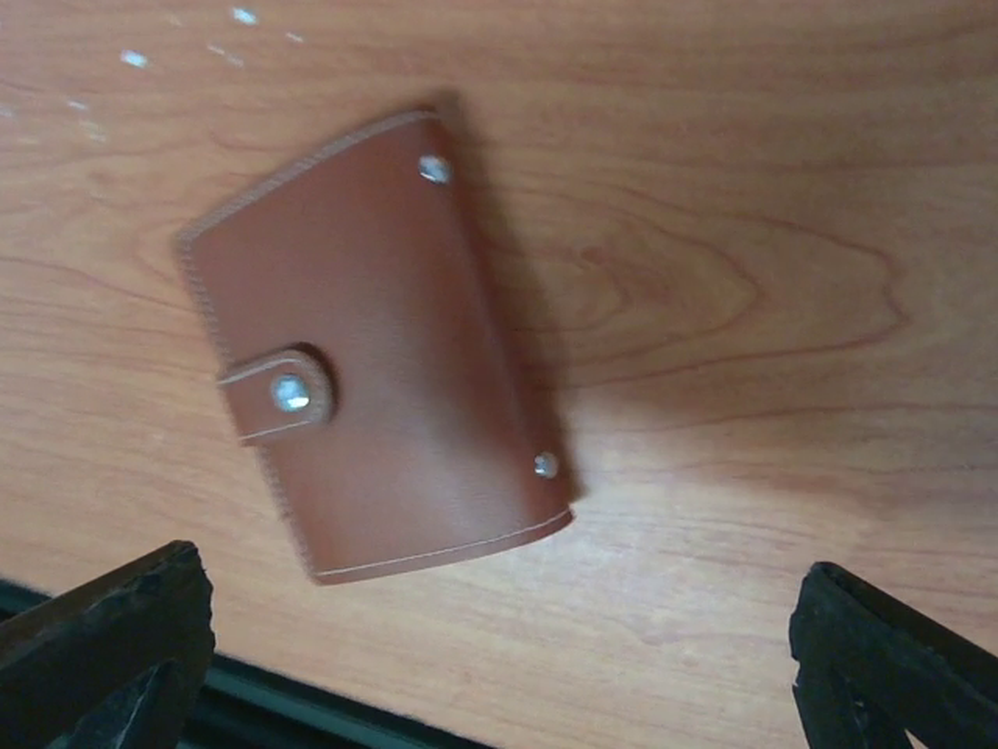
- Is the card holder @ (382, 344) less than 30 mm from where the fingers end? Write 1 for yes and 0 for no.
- 0
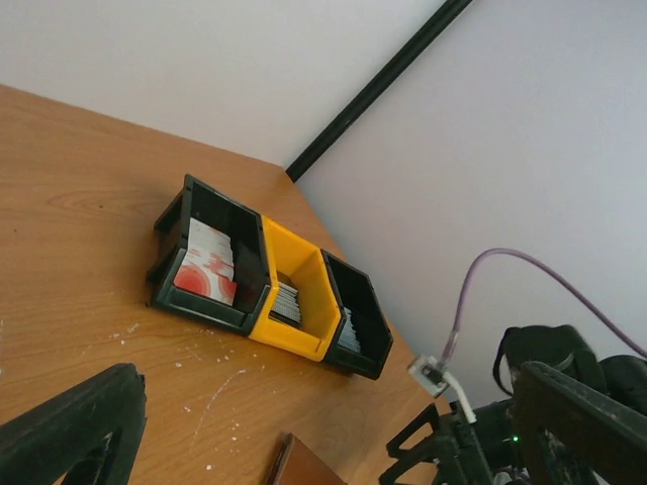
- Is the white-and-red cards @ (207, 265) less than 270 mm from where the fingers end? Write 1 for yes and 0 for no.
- 0
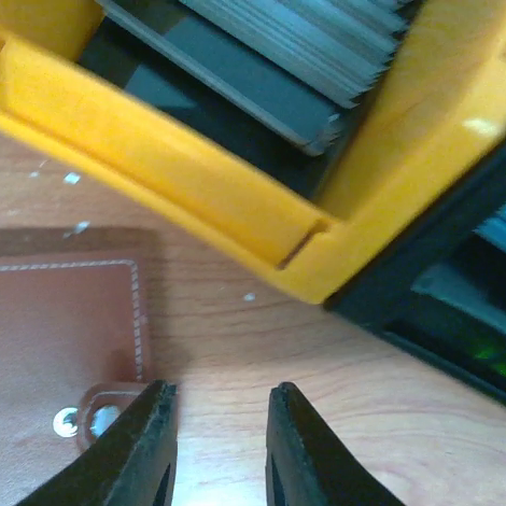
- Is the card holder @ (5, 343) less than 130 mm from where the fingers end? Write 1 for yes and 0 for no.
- 1
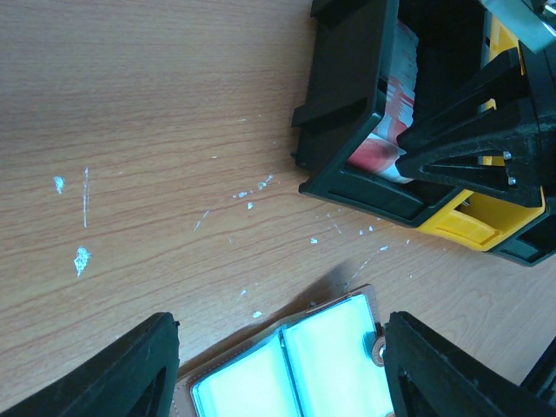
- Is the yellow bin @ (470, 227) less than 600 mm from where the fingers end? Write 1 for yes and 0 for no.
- 1
